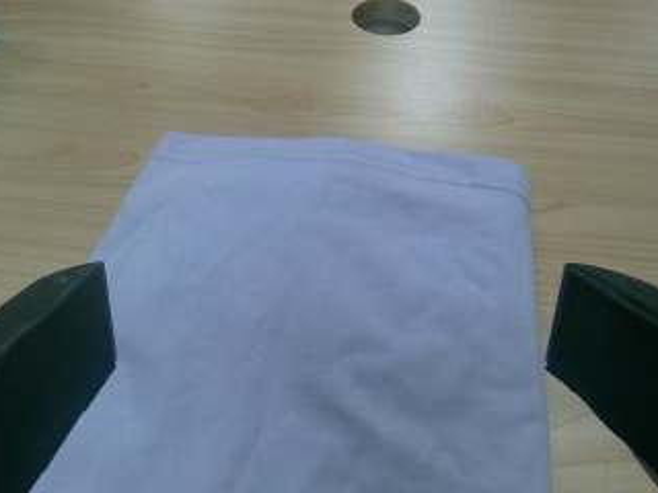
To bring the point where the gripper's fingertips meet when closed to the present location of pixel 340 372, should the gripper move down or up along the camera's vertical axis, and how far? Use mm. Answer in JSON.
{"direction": "down", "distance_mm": 40}

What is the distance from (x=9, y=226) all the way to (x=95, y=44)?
0.537 ft

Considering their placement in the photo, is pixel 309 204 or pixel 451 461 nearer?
pixel 451 461

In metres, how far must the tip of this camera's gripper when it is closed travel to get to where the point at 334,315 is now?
0.068

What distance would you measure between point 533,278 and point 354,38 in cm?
21.4

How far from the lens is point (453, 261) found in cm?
19.4

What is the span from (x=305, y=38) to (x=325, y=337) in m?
0.235

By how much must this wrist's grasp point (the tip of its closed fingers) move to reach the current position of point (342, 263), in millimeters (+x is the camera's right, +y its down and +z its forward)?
(6, 1, 77)

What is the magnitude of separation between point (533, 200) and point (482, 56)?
0.124m

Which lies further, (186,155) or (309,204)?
(186,155)

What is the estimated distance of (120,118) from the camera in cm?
26.8

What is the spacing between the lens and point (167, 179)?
8.81 inches

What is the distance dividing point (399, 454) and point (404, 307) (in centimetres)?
5.5

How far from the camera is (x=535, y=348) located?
180 millimetres

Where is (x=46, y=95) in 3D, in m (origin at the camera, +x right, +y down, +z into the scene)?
(-0.186, -0.100, 0.278)

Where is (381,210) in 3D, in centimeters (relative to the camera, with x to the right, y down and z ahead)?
(2.3, -1.6, 20.5)

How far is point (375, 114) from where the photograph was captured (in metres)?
0.275

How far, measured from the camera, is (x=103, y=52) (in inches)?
11.96

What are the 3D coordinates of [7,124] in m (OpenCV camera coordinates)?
(-0.201, -0.077, 0.262)

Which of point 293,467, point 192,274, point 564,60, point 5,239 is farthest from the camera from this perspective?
point 564,60

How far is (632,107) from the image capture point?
0.284m

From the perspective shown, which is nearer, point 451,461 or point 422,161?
point 451,461

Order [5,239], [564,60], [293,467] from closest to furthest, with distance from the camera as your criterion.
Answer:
[293,467], [5,239], [564,60]

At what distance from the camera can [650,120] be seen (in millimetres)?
279

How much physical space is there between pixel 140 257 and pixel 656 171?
27.3cm

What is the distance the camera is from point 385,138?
264 mm

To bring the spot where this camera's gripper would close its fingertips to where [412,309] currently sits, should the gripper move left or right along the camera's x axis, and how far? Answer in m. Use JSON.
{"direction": "right", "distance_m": 0.034}
